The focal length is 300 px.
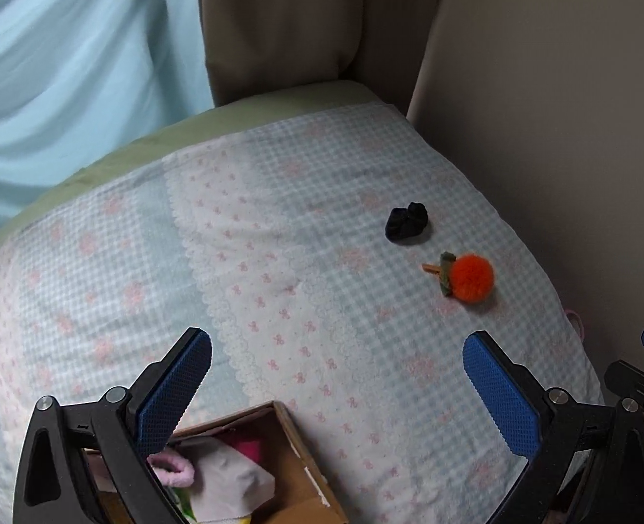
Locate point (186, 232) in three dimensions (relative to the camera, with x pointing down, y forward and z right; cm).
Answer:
(-4.6, 46.3, -22.6)

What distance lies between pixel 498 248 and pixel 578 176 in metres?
0.255

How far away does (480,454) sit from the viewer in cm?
32.5

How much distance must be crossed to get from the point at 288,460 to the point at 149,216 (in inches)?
17.63

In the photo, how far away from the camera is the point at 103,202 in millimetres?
474

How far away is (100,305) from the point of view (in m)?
0.398

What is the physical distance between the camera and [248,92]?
0.650m

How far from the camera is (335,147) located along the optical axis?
21.97 inches

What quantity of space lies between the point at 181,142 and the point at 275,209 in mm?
277

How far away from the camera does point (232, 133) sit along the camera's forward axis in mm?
558

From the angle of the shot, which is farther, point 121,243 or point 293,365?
point 121,243

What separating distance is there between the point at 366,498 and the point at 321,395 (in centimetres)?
16.4

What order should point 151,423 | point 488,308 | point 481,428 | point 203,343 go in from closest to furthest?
point 151,423 → point 203,343 → point 481,428 → point 488,308

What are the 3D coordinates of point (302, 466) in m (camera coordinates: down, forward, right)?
(0.264, 0.323, -0.029)

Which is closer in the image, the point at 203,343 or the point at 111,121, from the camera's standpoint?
the point at 203,343

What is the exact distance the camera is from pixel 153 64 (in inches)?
23.33

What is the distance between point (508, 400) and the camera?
7.2 centimetres

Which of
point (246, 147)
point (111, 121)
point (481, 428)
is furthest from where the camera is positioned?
point (111, 121)

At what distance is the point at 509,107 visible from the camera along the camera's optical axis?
51.0 cm

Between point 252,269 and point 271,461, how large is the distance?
0.906 ft

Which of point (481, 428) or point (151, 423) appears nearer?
point (151, 423)

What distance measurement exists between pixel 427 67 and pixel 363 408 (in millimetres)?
813

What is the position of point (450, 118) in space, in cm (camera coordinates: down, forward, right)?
(-38.3, 68.8, 34.1)
